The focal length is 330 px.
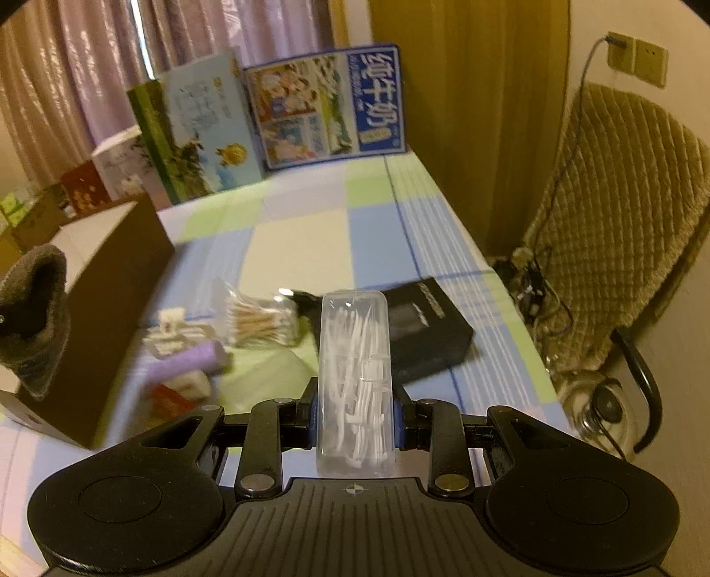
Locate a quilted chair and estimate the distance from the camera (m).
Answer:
[621,213], 0.485 m

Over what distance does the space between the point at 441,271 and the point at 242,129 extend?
42.6 cm

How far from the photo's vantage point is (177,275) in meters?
0.435

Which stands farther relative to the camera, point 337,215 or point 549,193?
point 549,193

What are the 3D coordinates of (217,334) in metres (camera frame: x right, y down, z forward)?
(-0.155, 0.031, 0.352)

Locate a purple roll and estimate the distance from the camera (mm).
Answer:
(187, 364), 303 mm

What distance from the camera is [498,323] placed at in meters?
0.318

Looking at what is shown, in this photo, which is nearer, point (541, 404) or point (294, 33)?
point (541, 404)

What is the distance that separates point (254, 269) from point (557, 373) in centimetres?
47.3

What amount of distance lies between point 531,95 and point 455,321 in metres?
0.716

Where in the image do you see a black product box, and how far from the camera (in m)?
[425, 337], 0.267 m

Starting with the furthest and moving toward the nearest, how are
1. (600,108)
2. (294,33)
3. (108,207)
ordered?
(294,33) → (600,108) → (108,207)

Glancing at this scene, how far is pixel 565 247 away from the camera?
693mm

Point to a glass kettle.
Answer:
(595, 399)

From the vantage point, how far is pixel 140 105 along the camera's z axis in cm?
41.3

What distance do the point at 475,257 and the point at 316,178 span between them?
335 mm

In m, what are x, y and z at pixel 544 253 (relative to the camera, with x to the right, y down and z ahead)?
(0.491, -0.139, 0.751)

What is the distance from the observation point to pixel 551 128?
26.43 inches

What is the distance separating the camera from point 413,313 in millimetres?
284

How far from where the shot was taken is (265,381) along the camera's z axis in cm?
30.6

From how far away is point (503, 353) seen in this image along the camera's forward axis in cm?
29.3

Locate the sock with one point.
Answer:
(38, 319)

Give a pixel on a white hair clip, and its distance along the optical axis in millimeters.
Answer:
(171,330), 311 millimeters
